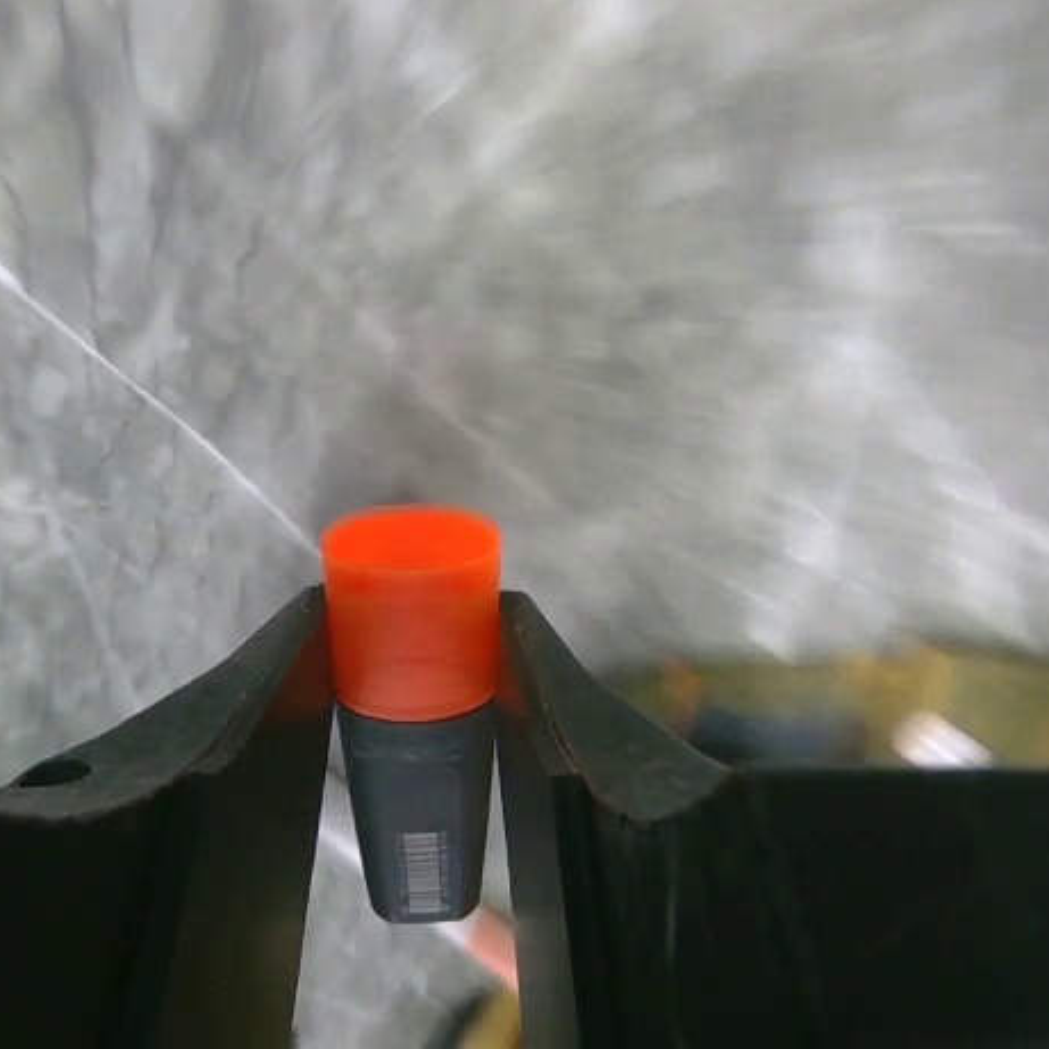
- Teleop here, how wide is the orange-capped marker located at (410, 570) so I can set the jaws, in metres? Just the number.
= 0.023
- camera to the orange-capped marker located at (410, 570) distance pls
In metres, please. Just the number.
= 0.123
